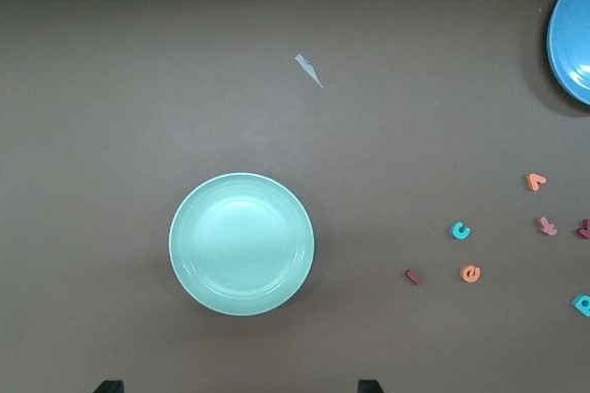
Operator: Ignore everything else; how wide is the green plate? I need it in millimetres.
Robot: The green plate: about 197 mm.
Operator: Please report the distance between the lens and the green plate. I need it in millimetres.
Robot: Roughly 556 mm from the viewpoint.
